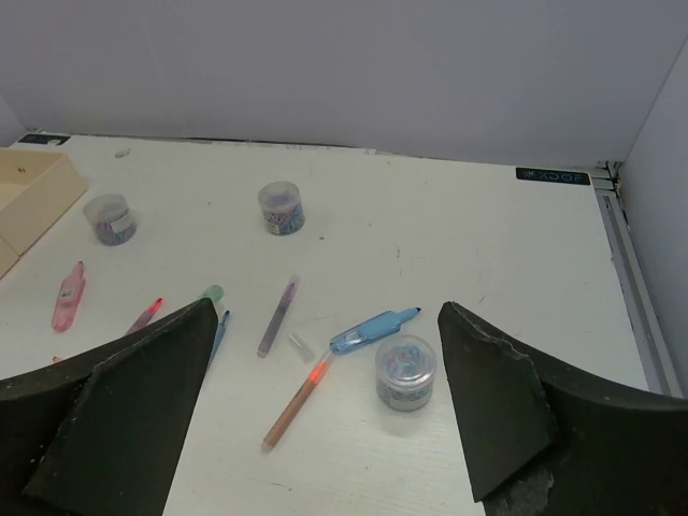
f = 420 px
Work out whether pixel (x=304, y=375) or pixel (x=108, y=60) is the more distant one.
Of pixel (x=304, y=375) and pixel (x=108, y=60), the camera is farther from pixel (x=108, y=60).

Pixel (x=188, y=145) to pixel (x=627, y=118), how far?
The distance of pixel (x=188, y=145) from pixel (x=627, y=118) is about 74.9 centimetres.

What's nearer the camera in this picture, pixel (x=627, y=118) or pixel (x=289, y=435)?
Looking at pixel (x=627, y=118) and pixel (x=289, y=435), the camera sits closer to pixel (x=289, y=435).

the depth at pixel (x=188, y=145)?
In this image, the depth of pixel (x=188, y=145) is roughly 80.4 centimetres.

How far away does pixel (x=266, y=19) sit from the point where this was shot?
From the lens, pixel (x=266, y=19) is about 64.6 centimetres away.

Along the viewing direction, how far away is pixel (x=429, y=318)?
The depth of pixel (x=429, y=318) is 49.9 centimetres.

